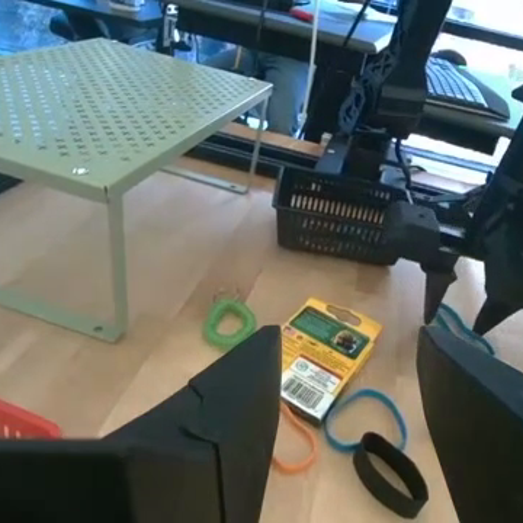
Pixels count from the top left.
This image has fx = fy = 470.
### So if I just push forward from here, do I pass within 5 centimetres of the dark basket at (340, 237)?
no

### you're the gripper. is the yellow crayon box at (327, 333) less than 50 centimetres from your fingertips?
yes

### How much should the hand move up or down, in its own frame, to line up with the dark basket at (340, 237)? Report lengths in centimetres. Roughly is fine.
Go 8 centimetres down.

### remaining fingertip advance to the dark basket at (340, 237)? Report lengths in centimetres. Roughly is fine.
37 centimetres forward.

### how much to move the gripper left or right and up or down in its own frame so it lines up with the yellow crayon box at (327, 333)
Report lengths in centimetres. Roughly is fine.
1 centimetre right / 13 centimetres down.

